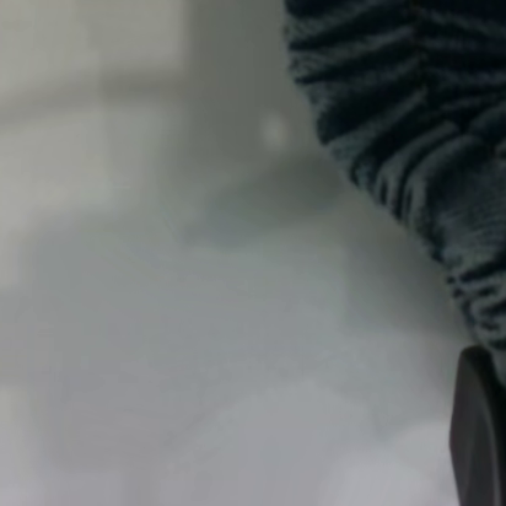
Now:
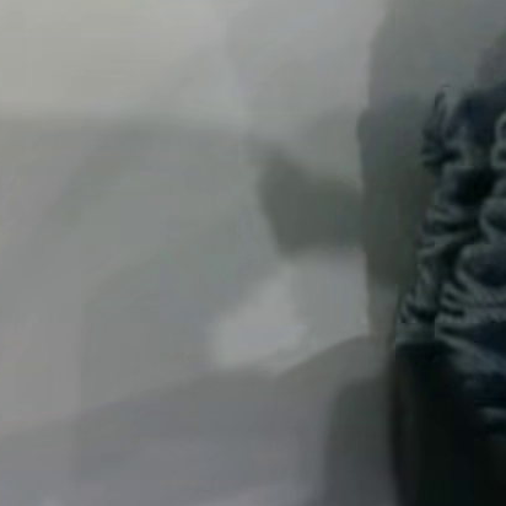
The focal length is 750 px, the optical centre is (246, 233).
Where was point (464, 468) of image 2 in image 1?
on the gripper
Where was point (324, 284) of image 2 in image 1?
out of view
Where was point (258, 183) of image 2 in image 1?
out of view
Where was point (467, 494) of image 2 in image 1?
on the gripper
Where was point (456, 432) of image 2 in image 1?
on the gripper
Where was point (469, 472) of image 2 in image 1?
on the gripper
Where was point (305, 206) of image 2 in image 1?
out of view
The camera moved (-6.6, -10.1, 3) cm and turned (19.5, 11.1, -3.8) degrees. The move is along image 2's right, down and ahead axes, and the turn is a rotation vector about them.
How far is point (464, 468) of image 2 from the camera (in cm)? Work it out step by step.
Match in image 1: it moves with the camera, so can't triangulate
Depth by eye ≈ 9.0 cm
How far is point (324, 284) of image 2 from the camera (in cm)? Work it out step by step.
Match in image 1: out of view, so can't triangulate
Depth by eye ≈ 21.5 cm
